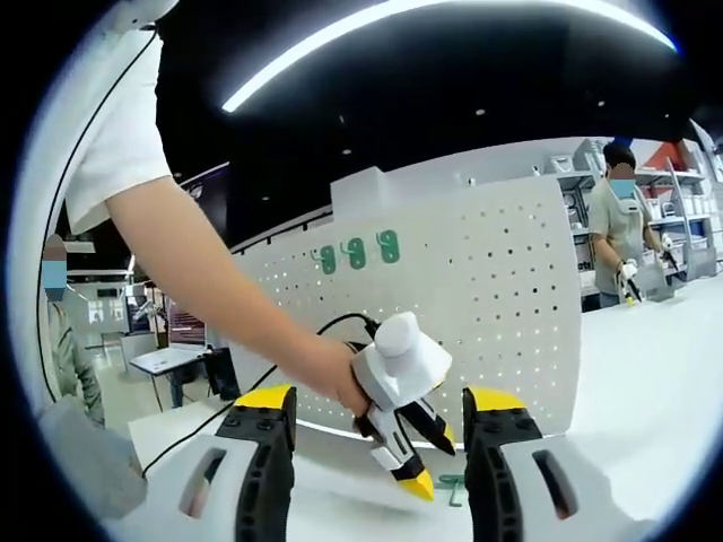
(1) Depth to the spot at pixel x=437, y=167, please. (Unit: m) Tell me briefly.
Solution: The depth is 2.698 metres.
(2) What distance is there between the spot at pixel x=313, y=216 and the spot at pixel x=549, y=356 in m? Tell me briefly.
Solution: approx 3.871 metres
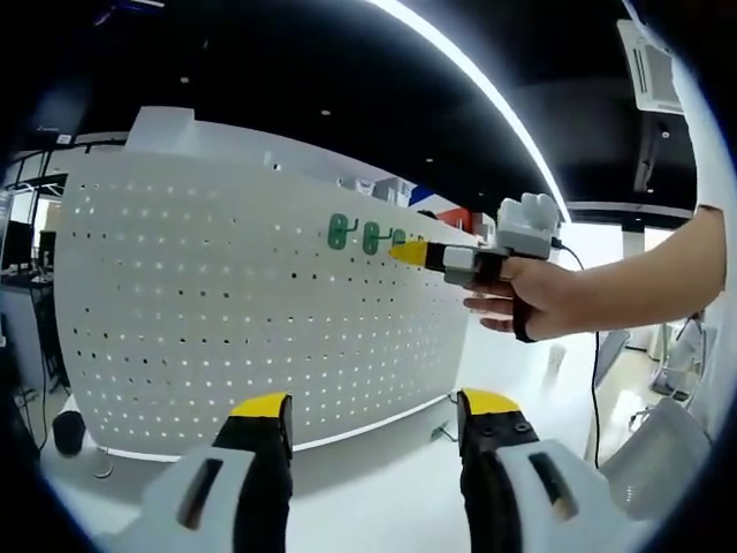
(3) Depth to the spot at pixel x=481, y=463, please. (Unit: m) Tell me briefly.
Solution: The depth is 0.055 metres.
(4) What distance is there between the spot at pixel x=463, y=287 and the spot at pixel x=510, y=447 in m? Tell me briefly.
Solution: approx 0.237 metres
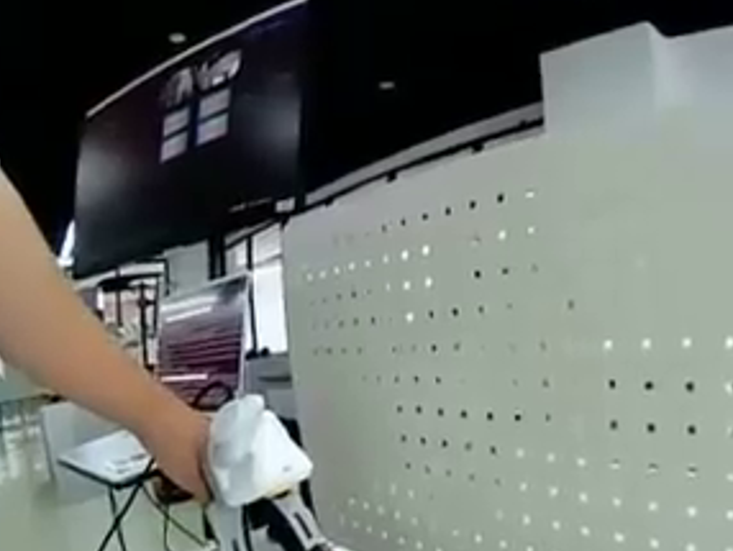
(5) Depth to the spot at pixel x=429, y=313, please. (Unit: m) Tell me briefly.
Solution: The depth is 0.428 metres.
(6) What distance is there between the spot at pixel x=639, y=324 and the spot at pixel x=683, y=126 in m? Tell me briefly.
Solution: approx 0.122 metres
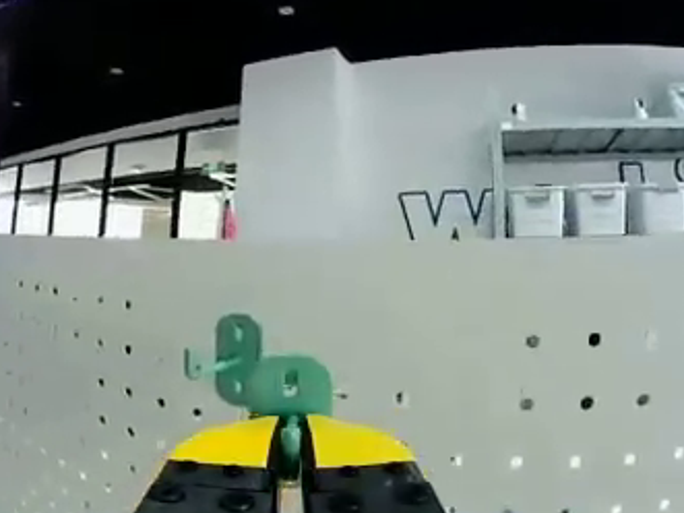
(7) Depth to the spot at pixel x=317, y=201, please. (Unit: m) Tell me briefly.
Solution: The depth is 2.703 metres.
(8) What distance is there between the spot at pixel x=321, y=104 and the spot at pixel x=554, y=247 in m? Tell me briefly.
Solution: approx 2.769 metres
